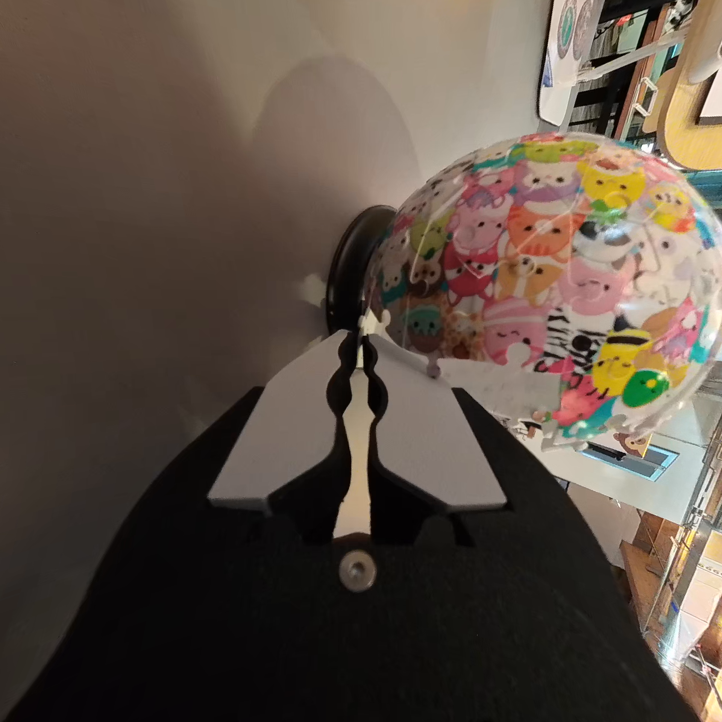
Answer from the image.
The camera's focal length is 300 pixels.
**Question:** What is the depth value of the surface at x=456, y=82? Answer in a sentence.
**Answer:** In camera coordinates, the surface at x=456, y=82 has a depth of 0.186 m.

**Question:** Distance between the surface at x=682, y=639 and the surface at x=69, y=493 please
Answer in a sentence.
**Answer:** The distance of the surface at x=682, y=639 from the surface at x=69, y=493 is about 6.291 m.

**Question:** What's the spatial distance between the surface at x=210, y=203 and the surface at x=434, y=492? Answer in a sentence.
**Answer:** The direct distance between the surface at x=210, y=203 and the surface at x=434, y=492 works out to 0.102 m.

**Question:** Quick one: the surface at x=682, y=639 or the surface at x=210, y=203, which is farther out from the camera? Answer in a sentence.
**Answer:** Of the surface at x=210, y=203 and the surface at x=682, y=639, the one farther from the camera is the surface at x=682, y=639.

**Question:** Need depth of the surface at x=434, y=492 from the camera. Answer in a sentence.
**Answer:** The surface at x=434, y=492 appears at a camera distance of 0.065 m.

